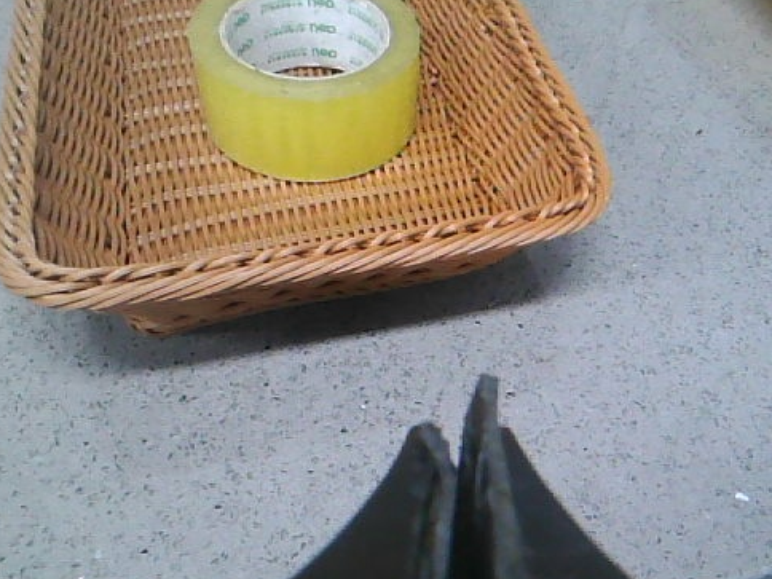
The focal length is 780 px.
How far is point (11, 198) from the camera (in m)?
0.294
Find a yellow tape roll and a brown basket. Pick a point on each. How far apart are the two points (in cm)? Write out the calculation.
Yellow tape roll: at (337, 125), depth ~ 36.5 cm
Brown basket: at (122, 212), depth ~ 36.8 cm
Offset in the image plane ~ 10.9 cm
Depth offset = 36.8 - 36.5 = 0.3 cm
Distance = sqrt(offset in the image plane**2 + depth offset**2) = sqrt(10.9**2 + 0.3**2) = 10.9 cm
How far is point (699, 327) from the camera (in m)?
0.370
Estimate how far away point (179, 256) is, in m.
0.355
